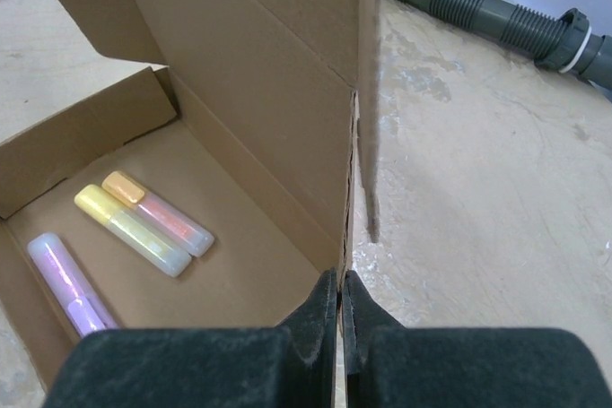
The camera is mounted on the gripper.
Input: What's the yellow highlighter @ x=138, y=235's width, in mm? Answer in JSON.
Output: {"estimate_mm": 23}
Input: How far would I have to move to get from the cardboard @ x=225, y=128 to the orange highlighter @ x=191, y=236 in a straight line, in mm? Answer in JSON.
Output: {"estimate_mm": 100}
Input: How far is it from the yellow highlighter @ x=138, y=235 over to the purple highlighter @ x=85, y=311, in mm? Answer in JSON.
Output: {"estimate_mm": 68}
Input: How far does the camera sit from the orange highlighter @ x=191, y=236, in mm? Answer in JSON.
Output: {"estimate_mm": 330}
